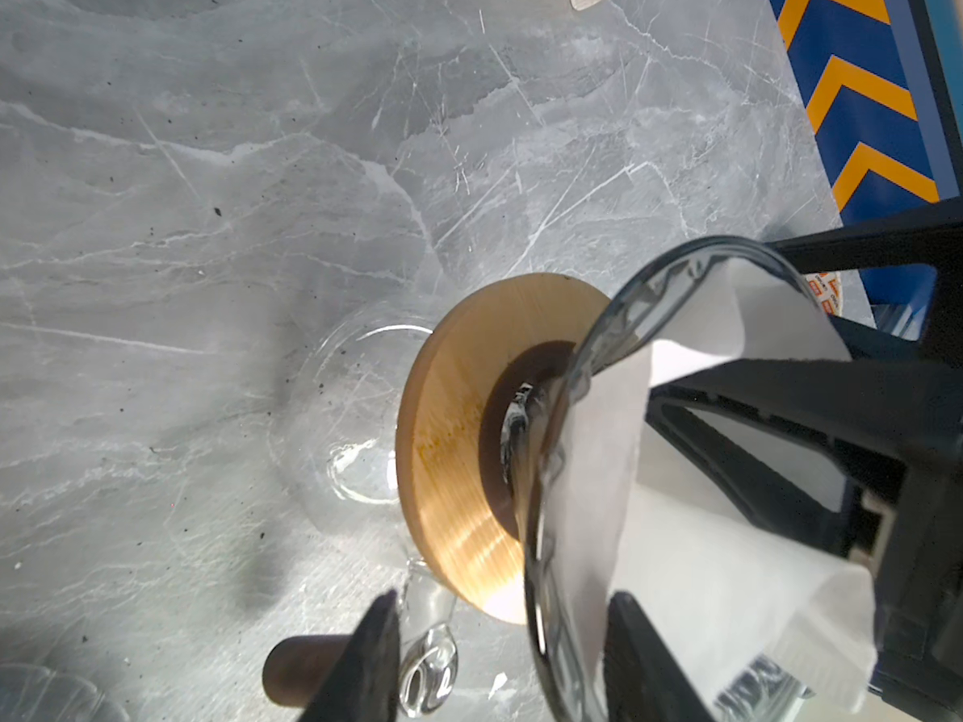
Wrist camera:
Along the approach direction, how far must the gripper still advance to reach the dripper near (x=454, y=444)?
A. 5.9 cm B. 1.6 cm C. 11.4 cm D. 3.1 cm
A. 5.9 cm

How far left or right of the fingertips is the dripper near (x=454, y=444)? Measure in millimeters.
13 mm left

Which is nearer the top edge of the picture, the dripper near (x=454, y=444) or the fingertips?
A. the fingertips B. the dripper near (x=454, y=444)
B. the dripper near (x=454, y=444)

